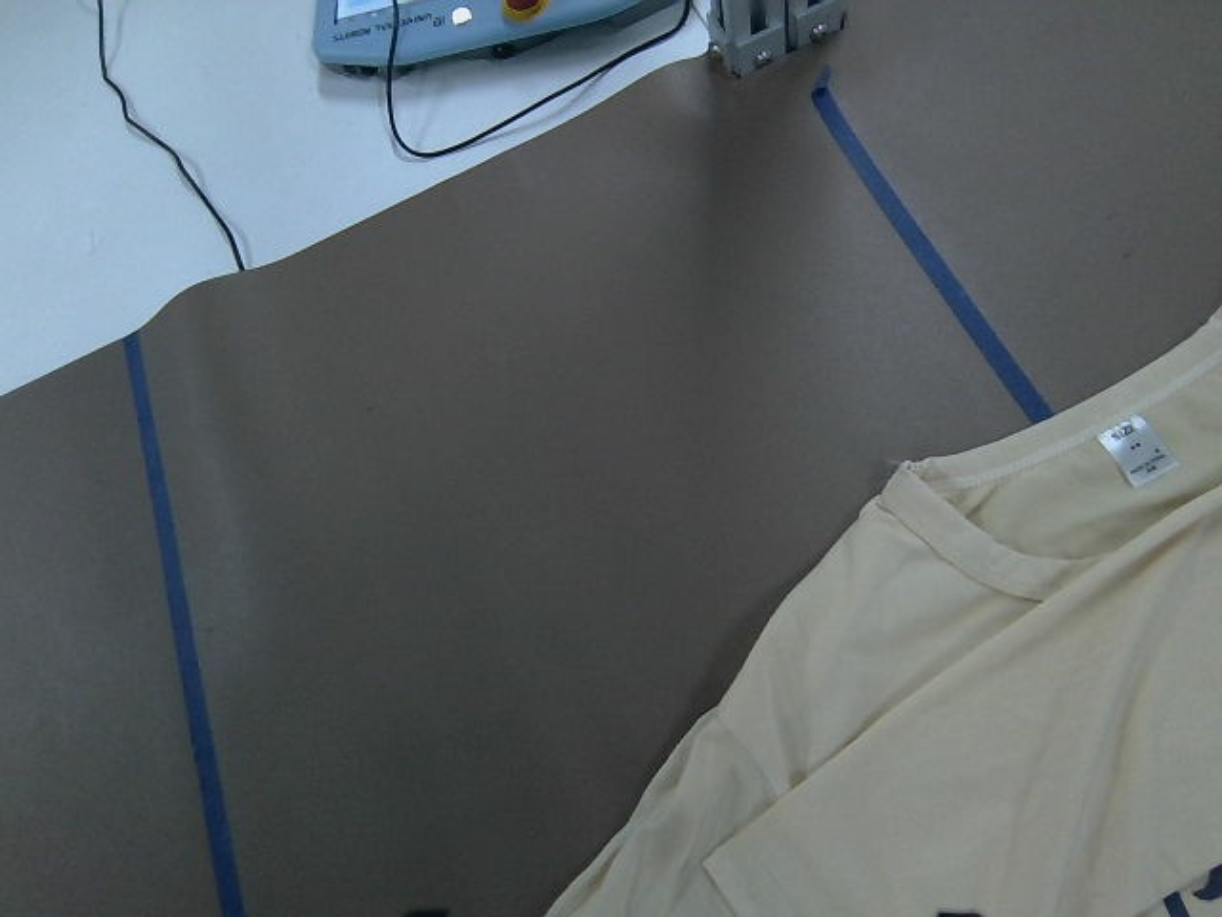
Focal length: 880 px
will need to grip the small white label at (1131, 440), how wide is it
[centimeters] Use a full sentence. The true width of the small white label at (1131, 440) is 2.1 centimeters.
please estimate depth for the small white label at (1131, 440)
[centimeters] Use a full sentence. Along the camera's viewing axis, the small white label at (1131, 440) is 36.4 centimeters out.
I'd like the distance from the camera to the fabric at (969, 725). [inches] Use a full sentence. Seen from the camera, the fabric at (969, 725) lies at a depth of 13.3 inches.
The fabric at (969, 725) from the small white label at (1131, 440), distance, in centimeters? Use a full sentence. Going straight from the fabric at (969, 725) to the small white label at (1131, 440) covers 13.7 centimeters.
